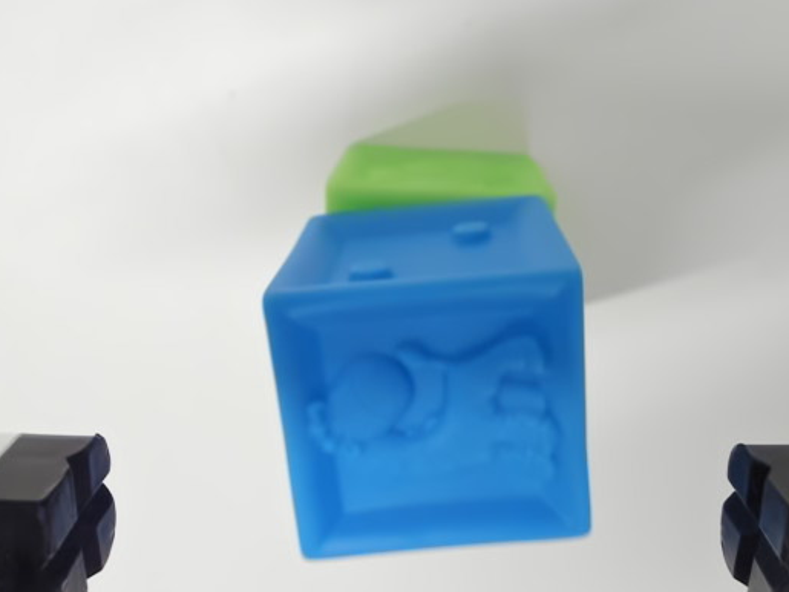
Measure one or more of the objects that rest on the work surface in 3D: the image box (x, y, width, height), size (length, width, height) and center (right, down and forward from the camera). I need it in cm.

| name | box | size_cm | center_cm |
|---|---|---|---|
| blue toy block | [264, 198, 326, 360] | [5.3, 5.2, 10.6] | [1.0, 0.3, 18.5] |

